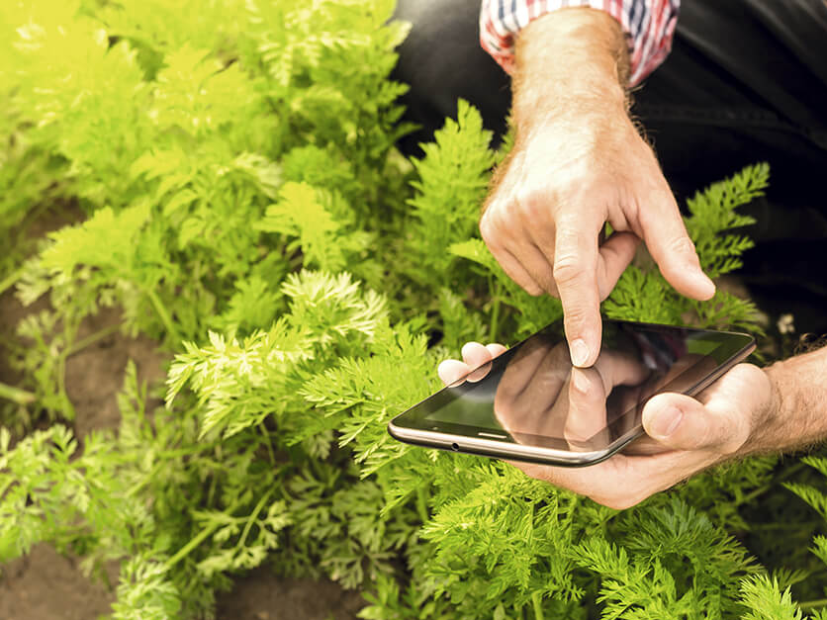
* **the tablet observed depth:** 67 cm
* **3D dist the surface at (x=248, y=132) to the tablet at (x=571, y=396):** 38 cm
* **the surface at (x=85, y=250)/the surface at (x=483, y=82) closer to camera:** the surface at (x=85, y=250)
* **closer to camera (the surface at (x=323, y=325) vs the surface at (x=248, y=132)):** the surface at (x=323, y=325)
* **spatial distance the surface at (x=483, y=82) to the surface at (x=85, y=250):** 34 cm
